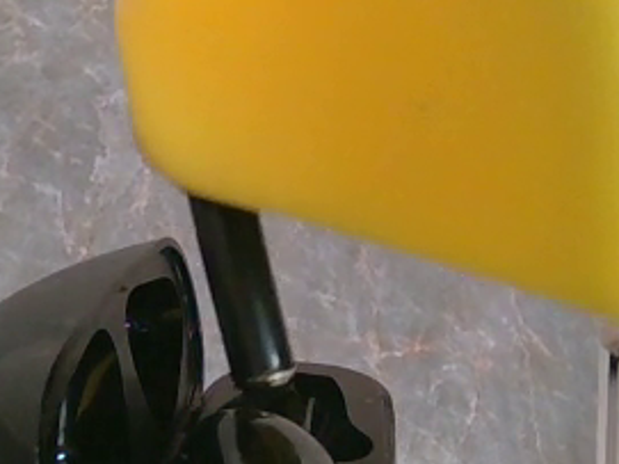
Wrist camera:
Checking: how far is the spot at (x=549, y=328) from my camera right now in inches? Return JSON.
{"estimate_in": 21.9}
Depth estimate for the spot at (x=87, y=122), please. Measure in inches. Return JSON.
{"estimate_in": 16.5}
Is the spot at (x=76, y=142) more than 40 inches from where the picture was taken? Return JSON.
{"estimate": false}
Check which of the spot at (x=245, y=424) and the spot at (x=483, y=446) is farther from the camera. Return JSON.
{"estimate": "spot at (x=483, y=446)"}
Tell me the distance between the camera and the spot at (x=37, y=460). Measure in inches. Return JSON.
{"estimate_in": 2.4}
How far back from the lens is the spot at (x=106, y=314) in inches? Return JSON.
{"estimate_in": 3.1}
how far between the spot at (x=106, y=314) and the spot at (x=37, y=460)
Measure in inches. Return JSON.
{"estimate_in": 0.7}
